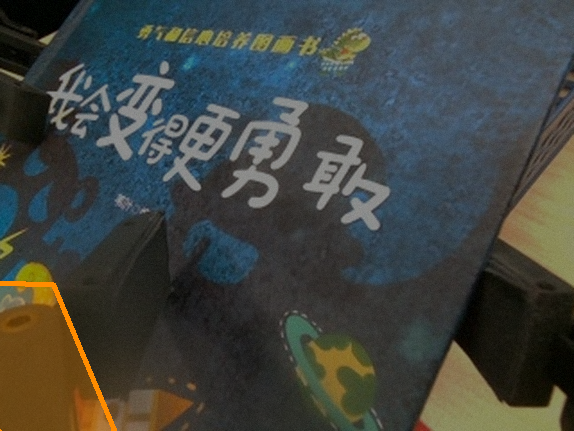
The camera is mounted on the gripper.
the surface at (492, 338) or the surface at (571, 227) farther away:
The surface at (571, 227)
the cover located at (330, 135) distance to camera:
0.09 m
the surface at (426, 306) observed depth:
0.07 m
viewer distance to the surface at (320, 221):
0.08 m
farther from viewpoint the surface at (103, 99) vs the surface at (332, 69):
The surface at (103, 99)
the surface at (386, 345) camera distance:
0.07 m
